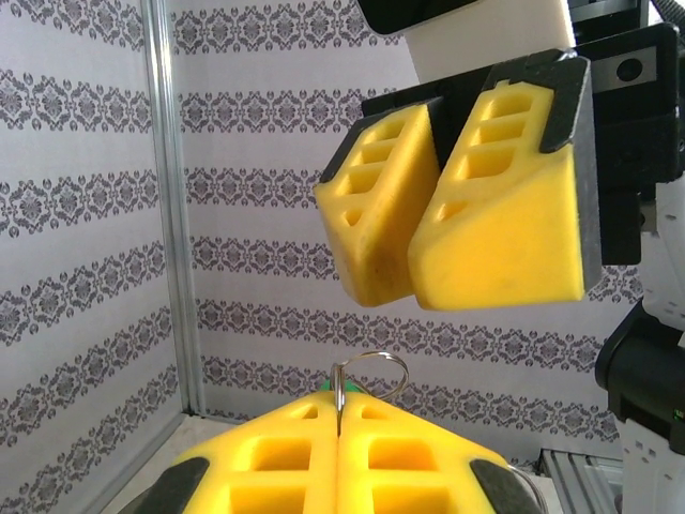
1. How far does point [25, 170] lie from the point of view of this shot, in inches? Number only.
21.5
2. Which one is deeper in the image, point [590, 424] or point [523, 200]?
point [590, 424]
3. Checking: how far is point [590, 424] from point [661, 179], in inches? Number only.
31.6
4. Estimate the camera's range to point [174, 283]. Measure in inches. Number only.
34.0
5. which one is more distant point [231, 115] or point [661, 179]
point [231, 115]
